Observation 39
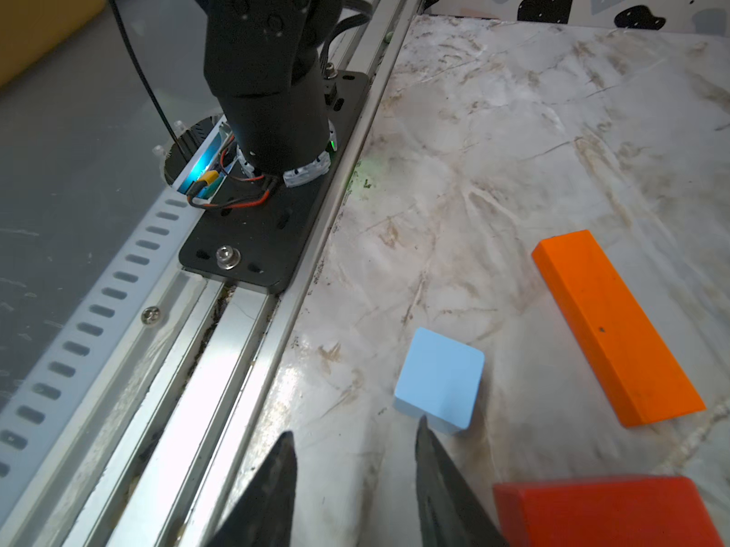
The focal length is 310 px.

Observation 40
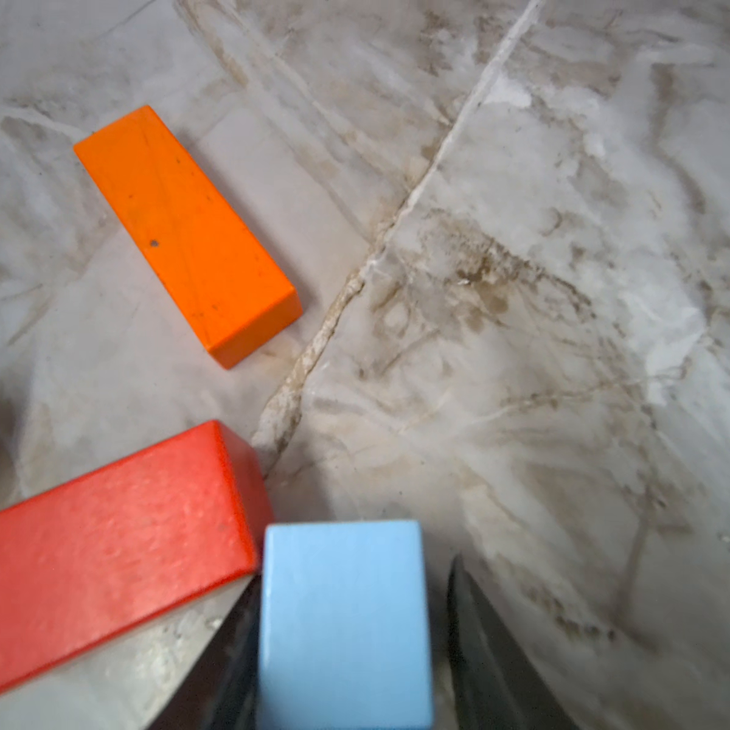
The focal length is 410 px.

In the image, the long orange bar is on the left.
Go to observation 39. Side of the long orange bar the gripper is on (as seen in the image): left
